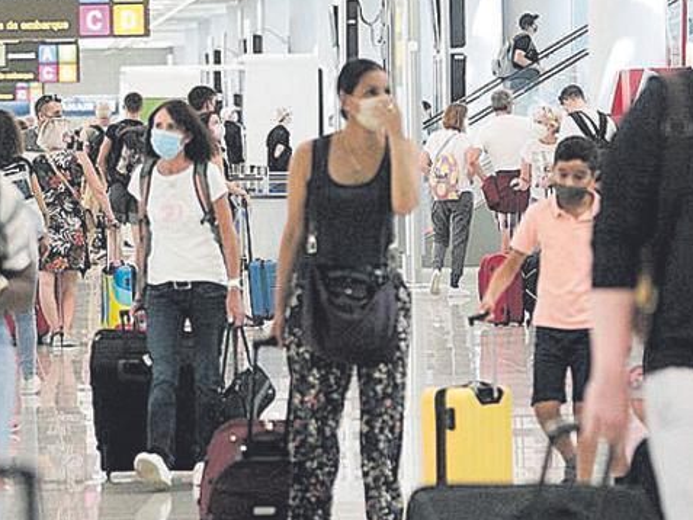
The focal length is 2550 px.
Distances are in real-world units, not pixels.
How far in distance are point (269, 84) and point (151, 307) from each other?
21.7 meters

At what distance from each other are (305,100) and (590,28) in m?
5.17

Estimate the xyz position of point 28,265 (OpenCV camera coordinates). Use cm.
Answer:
(-79, 1, 629)

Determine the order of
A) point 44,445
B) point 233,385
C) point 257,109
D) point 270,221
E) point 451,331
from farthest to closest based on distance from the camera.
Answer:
point 257,109 > point 270,221 > point 451,331 > point 44,445 > point 233,385

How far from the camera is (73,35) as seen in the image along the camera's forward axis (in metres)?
32.7

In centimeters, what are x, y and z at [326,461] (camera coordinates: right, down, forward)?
(-6, 64, 806)

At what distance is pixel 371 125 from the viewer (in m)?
7.69

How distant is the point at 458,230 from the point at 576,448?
1686 centimetres

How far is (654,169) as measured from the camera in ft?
15.8

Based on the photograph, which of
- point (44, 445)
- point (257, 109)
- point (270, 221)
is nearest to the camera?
point (44, 445)

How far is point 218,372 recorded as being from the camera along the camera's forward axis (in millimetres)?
10338

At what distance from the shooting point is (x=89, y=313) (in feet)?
80.5

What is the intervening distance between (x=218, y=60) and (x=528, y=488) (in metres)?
60.1

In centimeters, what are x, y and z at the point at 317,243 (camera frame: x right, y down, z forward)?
(-9, -5, 778)

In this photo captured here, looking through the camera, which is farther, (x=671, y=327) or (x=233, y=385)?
(x=233, y=385)

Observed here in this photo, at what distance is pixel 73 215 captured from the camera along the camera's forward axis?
17.8m

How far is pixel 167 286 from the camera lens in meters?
10.3

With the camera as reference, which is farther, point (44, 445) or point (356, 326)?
point (44, 445)

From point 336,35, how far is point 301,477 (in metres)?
30.8

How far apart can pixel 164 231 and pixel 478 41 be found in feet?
88.9

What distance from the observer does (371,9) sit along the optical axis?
42.1 meters

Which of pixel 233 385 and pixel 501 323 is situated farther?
pixel 501 323

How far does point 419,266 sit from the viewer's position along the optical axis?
28.7 metres
